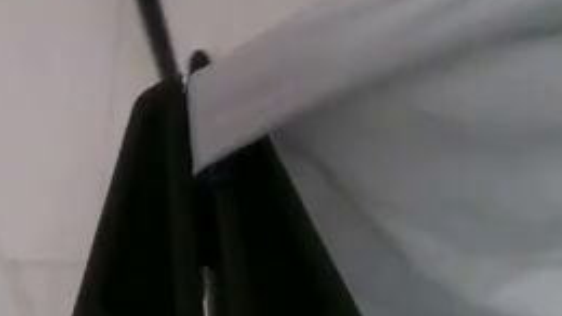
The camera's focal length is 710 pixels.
### Which object lies further away from the lens, the surface at 217,16 or the surface at 1,308?
The surface at 217,16.

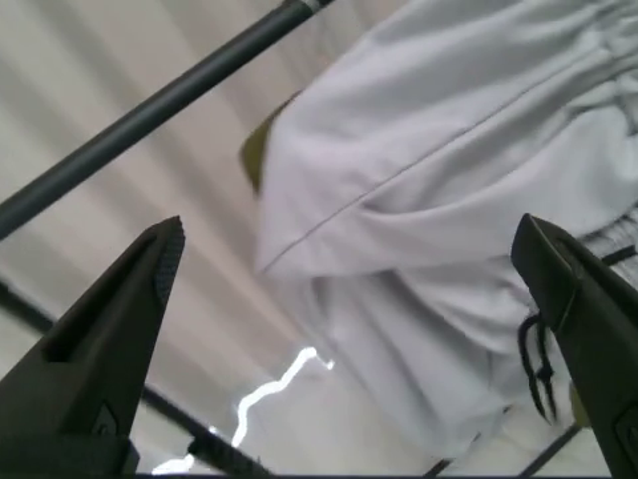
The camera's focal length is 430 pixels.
### Which object lies further away from the lens, the surface at 67,230 or the surface at 184,397?
The surface at 184,397.

